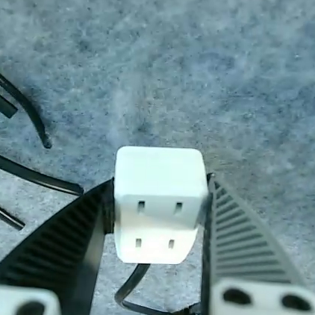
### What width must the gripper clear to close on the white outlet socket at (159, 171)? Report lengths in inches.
~1.2 inches

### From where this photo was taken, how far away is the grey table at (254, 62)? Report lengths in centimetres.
~14.9 centimetres

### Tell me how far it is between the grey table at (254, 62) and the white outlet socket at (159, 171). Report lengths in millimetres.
~68 millimetres

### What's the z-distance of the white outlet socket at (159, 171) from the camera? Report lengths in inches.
~4.9 inches

